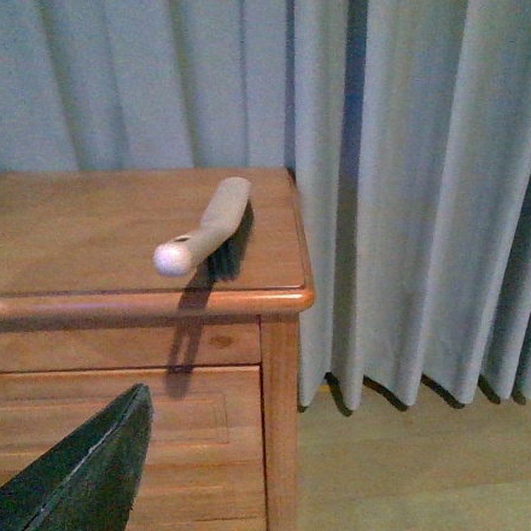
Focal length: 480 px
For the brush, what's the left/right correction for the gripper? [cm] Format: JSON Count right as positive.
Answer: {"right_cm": -8.9}
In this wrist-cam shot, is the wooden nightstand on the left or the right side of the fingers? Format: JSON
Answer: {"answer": "left"}
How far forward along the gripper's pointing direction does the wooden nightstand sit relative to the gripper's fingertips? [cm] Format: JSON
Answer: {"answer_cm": 28.5}
